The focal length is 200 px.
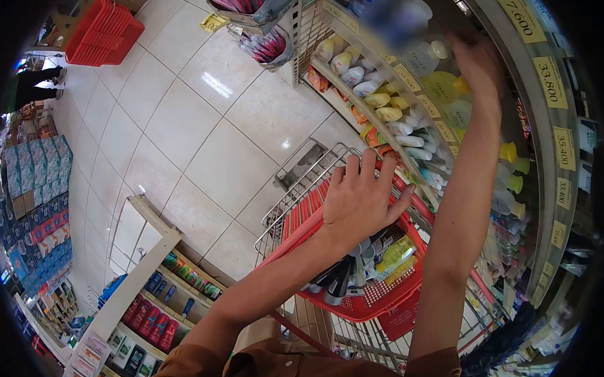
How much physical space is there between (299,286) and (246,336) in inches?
13.71

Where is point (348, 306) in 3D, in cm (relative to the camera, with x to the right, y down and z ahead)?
(14.0, 34.9, 51.0)

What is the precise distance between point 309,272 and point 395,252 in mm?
300

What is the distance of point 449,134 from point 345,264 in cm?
32.1

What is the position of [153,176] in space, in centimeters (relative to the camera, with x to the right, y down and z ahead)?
(-82.5, -6.9, 89.2)

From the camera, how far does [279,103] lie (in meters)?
0.870

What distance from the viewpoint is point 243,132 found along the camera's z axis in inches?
35.29

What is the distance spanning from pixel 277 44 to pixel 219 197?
0.815 meters

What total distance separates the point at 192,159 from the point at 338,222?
905 mm

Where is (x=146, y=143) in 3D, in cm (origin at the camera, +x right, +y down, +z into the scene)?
(-84.6, -25.2, 83.5)

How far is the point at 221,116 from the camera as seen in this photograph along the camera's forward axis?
0.864m

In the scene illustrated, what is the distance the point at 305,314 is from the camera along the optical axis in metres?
0.595

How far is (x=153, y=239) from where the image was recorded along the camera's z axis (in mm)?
818

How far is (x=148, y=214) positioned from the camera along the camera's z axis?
876 millimetres

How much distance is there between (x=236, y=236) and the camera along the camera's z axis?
1.041 meters

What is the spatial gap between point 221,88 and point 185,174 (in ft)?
1.546

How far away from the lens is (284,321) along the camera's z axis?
1.023 ft

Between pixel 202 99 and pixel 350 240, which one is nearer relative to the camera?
pixel 350 240

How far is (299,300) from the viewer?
0.647m
